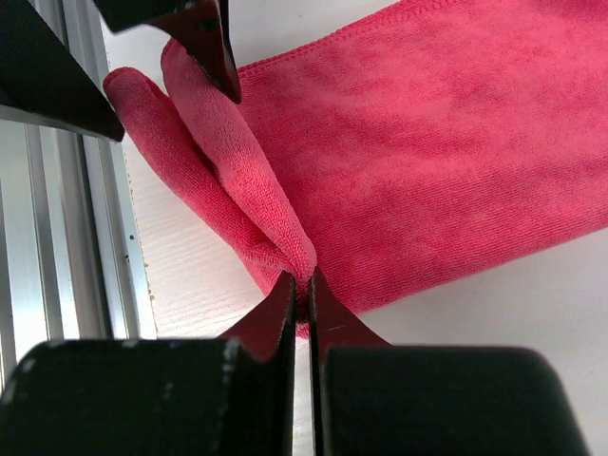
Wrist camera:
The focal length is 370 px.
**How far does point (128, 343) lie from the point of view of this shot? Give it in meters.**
0.04 meters

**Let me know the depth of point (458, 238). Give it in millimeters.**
185 millimeters

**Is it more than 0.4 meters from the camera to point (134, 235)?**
no

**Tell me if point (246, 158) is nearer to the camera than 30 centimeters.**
yes

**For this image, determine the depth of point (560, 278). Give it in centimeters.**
18 centimeters

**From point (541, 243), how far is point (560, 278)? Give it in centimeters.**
2 centimeters

